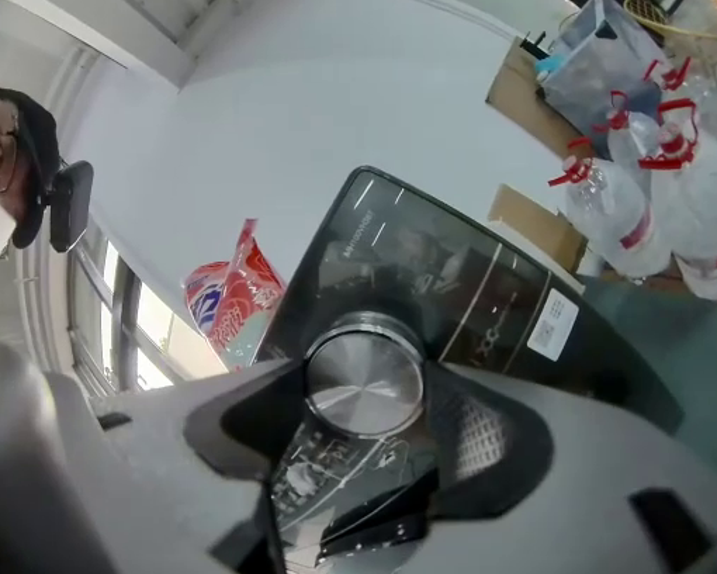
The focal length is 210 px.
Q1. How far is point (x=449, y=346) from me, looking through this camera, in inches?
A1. 4.6 inches

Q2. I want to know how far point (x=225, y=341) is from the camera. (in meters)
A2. 0.236 meters

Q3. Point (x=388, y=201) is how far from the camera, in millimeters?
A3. 119 millimeters

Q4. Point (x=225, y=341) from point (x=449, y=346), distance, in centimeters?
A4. 24.5 centimeters

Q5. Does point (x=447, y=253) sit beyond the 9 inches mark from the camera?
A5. No

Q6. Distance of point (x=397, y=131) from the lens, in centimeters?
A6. 74.5 centimeters

